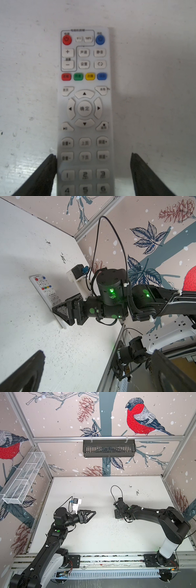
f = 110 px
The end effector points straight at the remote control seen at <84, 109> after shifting 0.7 cm left and 3.7 cm up.
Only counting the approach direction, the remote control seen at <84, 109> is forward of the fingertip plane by 1.7 cm.
